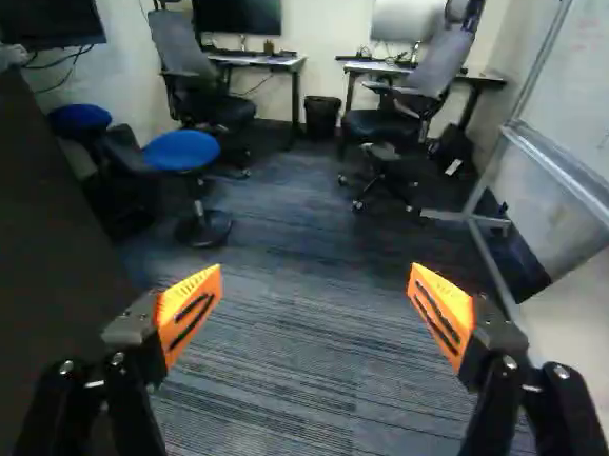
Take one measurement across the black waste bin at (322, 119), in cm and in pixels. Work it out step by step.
Real size ~ 41.8 cm
Endpoints: (322, 97), (322, 139)
Size in pixels = 139 - 97 = 42 px
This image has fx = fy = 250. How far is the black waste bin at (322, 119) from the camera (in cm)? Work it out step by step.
Distance from the camera = focal length * real size / size in pixels = 250 * 41.8 / 42 = 248.8 cm
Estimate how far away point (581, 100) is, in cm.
85.8
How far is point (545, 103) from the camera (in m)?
1.048
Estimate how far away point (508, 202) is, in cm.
163.8
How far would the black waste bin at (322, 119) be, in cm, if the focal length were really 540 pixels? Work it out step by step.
Distance from the camera = focal length * real size / size in pixels = 540 * 41.8 / 42 = 537.4 cm
